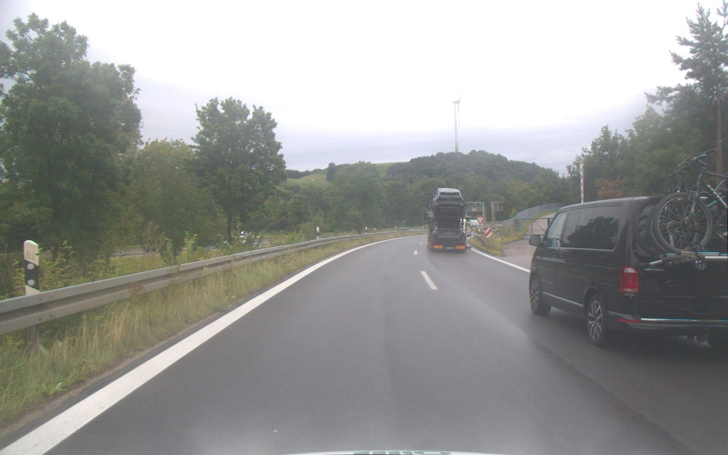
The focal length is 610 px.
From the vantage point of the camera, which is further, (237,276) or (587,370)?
(237,276)

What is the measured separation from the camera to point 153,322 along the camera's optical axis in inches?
330

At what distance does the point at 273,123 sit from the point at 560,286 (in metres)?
29.8

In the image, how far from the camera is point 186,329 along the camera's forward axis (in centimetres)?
870

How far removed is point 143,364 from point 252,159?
32650 mm

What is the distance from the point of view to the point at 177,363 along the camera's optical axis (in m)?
6.73

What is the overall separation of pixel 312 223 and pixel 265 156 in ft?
23.5

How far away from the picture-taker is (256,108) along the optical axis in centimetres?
3708

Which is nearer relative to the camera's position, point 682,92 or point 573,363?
point 573,363

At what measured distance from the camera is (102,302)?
299 inches

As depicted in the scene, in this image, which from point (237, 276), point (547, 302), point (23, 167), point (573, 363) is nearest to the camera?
point (573, 363)

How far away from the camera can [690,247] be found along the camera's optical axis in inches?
244

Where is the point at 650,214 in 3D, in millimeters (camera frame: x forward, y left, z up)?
(6354, -2907, 92)

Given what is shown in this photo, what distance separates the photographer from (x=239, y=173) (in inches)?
1404

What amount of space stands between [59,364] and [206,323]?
3.40 metres

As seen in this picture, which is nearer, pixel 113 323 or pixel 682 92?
pixel 113 323

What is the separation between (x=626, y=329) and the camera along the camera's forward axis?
7170 millimetres

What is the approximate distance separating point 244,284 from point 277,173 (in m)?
27.0

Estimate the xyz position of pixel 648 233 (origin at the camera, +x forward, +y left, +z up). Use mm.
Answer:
(6450, -2932, -98)

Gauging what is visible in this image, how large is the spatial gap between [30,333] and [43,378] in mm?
1090

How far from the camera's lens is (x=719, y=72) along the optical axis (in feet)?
85.8

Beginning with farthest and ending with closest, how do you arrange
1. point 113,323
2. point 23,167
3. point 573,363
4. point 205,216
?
point 205,216 → point 23,167 → point 113,323 → point 573,363

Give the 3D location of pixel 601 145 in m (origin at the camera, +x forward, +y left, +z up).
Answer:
(79.91, -30.17, 9.72)
